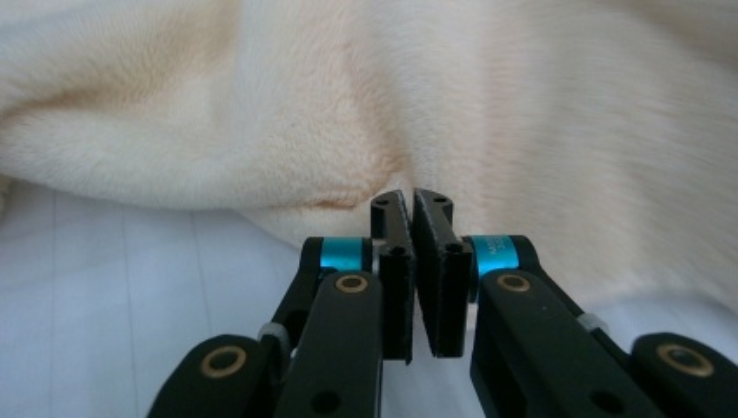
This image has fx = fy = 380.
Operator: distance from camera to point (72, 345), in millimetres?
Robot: Depth: 117 millimetres.
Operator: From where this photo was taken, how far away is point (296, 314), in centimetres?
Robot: Somewhere near 7.3 centimetres.
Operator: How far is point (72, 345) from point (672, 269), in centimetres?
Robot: Best guess: 19.7 centimetres.
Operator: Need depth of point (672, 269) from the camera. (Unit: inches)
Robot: About 5.0 inches.
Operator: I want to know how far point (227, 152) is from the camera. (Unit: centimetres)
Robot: About 12.4 centimetres from the camera.
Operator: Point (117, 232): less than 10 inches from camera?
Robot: Yes
